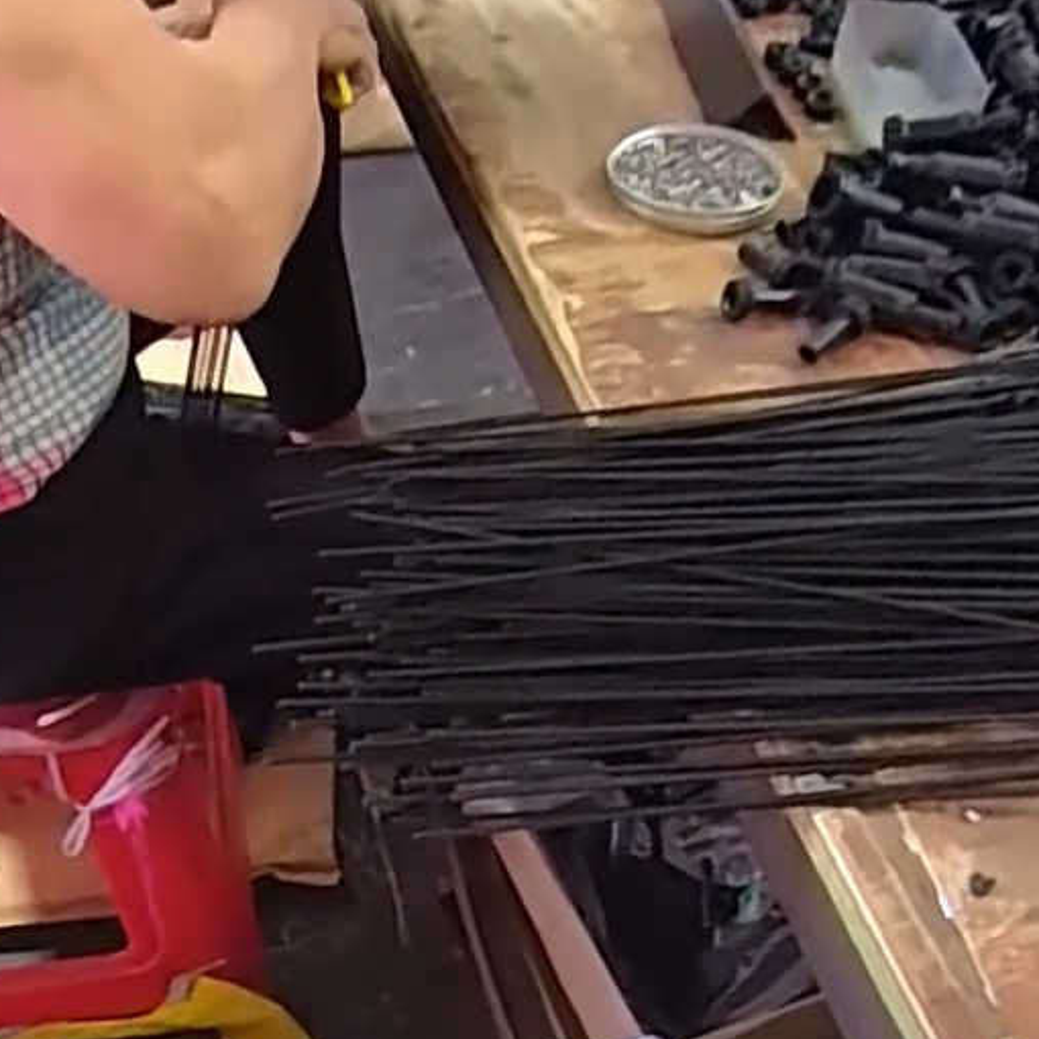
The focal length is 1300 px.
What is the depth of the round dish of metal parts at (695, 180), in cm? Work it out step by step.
Edge pixels: (605, 158), (783, 198)
Real size ≈ 9.5 cm
Size in pixels = √((783 − 605)² + (198 − 158)²) = 182 px
Depth = focal length × real size ÷ size in pixels = 1300 × 9.5 ÷ 182 = 67.9 cm
